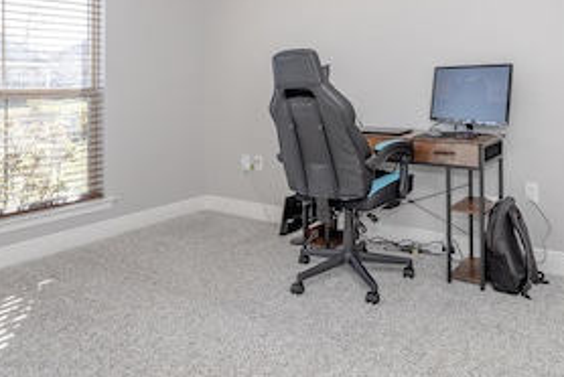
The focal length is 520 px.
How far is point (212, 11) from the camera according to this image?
4.23 metres

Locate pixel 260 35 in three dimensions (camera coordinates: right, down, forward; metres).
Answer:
(-0.16, -1.23, 3.98)

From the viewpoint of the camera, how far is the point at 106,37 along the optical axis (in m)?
3.60

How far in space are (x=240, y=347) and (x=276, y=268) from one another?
92cm

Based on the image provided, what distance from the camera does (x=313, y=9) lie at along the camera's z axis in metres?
3.66

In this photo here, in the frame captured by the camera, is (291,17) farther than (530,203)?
Yes

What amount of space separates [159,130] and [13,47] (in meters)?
1.21

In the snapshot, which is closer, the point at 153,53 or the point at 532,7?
the point at 532,7

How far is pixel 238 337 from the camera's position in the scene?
237cm

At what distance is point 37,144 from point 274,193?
170cm

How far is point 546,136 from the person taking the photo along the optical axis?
282cm

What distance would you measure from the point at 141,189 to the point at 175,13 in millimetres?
1404

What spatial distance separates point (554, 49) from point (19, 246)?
335 centimetres

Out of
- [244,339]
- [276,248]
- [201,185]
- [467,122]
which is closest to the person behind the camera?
[244,339]

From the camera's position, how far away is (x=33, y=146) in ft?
11.1

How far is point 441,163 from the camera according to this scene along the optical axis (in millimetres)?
2727

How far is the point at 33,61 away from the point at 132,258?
4.53ft

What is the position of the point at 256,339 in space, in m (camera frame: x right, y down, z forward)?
(-0.09, 0.61, 2.35)

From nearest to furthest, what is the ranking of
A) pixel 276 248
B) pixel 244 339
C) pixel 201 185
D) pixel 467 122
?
pixel 244 339 → pixel 467 122 → pixel 276 248 → pixel 201 185

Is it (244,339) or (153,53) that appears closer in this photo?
(244,339)

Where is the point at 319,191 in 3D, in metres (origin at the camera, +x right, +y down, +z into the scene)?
(0.20, 0.00, 2.72)

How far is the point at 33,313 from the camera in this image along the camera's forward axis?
8.87 ft

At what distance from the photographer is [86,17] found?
353 centimetres
